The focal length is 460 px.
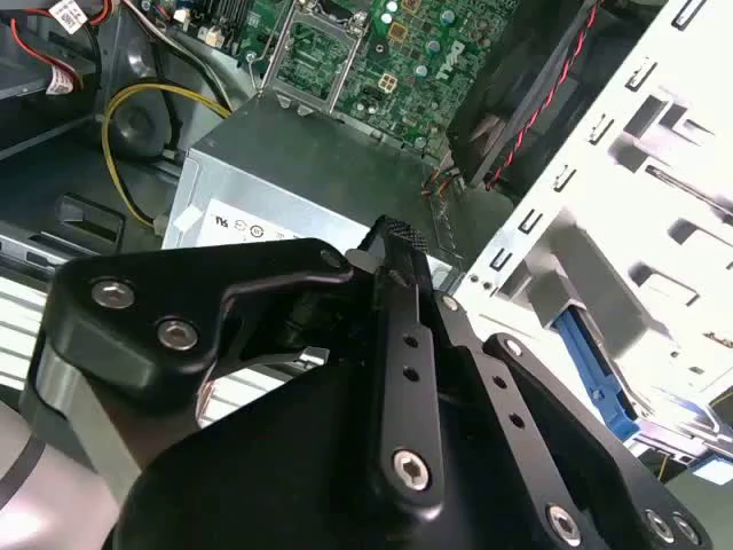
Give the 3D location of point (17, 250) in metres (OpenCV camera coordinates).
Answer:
(-0.171, -0.011, 0.222)

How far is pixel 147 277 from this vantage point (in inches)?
3.16

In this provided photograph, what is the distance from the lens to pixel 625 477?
0.084 metres

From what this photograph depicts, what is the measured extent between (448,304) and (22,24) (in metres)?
0.281

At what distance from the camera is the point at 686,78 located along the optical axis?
12.57 inches

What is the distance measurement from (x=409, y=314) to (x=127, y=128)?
1.087ft

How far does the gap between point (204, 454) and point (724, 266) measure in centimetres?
45.7

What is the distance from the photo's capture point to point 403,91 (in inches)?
12.40

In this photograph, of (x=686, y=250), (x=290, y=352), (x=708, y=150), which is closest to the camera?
(x=290, y=352)

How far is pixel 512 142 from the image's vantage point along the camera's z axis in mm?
188

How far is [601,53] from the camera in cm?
16.8

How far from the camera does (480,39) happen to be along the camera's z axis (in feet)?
0.968

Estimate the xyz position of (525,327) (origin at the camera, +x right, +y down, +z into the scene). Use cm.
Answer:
(15.7, 5.3, 44.4)

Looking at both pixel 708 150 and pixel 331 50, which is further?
pixel 708 150

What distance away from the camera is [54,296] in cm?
6.9

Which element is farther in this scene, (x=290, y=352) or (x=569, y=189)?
(x=569, y=189)

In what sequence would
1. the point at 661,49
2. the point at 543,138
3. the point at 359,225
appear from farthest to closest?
the point at 359,225, the point at 543,138, the point at 661,49

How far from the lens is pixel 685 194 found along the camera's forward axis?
355 mm

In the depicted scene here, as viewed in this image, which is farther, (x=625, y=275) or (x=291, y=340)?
(x=625, y=275)

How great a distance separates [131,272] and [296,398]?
36 mm

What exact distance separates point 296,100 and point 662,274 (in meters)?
0.338

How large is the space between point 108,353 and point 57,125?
0.300 m

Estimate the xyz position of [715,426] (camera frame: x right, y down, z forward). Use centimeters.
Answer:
(24.6, 10.8, 31.4)
